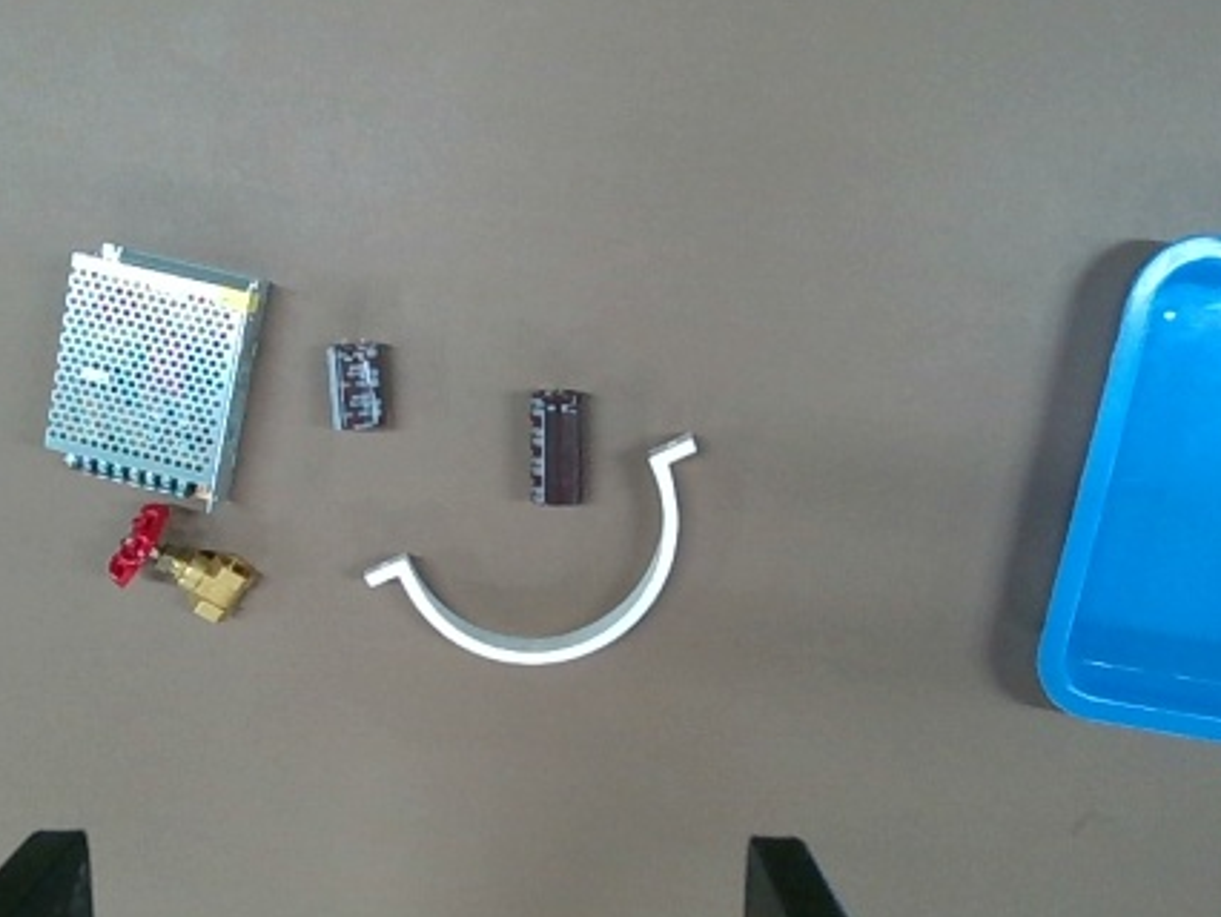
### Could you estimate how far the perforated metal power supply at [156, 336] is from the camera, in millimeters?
Roughly 600 mm.

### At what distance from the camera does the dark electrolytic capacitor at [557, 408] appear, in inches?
About 24 in.

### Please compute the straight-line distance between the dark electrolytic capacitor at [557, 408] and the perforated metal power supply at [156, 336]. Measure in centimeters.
It's about 22 cm.

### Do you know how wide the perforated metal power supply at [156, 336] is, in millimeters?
The perforated metal power supply at [156, 336]: about 104 mm.

